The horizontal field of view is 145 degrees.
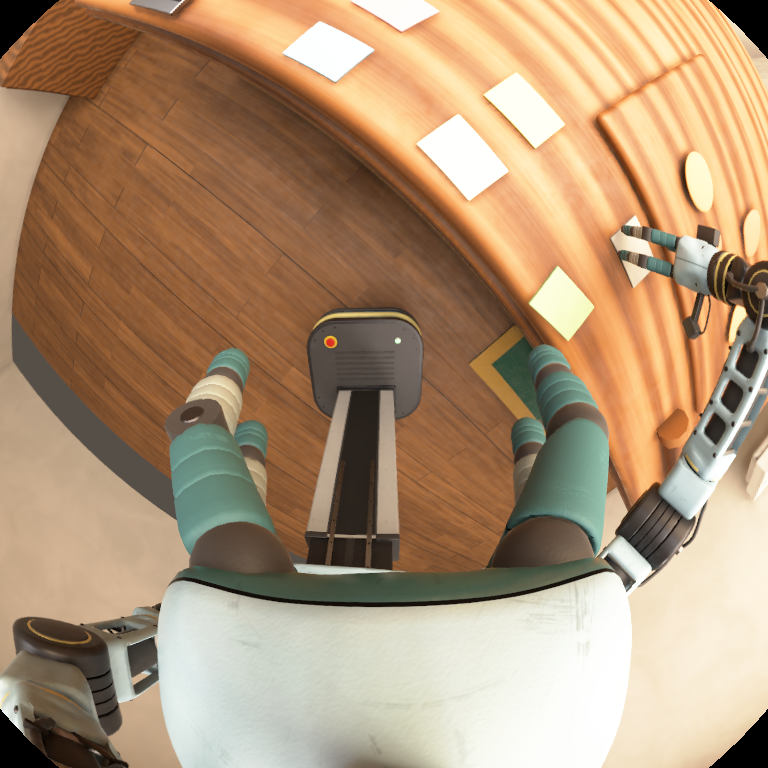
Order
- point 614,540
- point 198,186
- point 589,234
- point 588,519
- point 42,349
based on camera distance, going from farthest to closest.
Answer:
point 42,349 > point 198,186 > point 589,234 > point 614,540 > point 588,519

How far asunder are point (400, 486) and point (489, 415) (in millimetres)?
708

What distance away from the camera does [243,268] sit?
3.838 feet

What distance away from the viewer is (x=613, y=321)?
0.380 meters

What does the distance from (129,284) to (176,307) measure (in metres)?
0.365

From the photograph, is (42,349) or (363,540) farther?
(42,349)

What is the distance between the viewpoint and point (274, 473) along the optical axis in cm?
177.3

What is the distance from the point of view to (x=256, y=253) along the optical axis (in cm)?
114.0

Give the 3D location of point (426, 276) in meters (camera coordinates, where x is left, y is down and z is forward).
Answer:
(-0.177, -0.448, 1.201)

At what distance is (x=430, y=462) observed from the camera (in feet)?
5.603

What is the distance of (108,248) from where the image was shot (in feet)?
3.427

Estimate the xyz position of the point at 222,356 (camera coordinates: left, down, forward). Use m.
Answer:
(0.064, -0.011, 0.107)

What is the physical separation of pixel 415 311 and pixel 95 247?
6.032ft

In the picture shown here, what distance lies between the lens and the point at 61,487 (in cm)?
139.0

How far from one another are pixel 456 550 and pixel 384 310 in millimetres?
2085

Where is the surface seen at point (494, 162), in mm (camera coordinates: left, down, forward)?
(-133, -267, 280)

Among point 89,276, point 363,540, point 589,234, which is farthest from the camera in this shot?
point 89,276

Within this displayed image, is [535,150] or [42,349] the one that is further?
[42,349]

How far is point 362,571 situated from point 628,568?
0.353 m

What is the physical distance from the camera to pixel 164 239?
1.069 metres

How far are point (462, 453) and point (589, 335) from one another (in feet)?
4.506

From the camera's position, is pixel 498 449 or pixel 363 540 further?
pixel 498 449

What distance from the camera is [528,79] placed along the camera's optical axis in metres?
0.216
